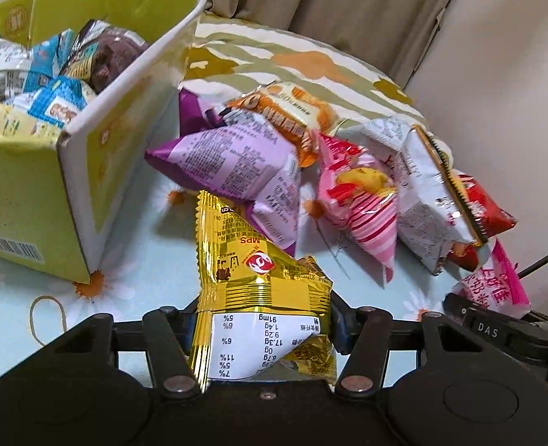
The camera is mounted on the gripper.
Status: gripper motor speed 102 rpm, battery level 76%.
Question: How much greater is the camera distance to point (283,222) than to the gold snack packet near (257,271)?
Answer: About 9 cm

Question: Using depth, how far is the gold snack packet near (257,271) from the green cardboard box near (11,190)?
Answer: About 12 cm

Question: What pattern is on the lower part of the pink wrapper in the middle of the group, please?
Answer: Pink and white stripes

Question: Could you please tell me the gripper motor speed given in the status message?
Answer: The gripper motor speed is 102 rpm.

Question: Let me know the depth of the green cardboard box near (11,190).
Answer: About 10 cm

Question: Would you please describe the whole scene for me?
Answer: Several colorful wrapped snack packets lie on a light blue surface with a floral design, next to an open box holding more packets. A black gripper is at the bottom of the view, with a shiny gold packet between its jaws. A patterned fabric and a plain wall are visible in the background.

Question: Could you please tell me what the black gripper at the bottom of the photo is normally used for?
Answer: It is normally used for grasping and holding objects so they can be picked up or moved.

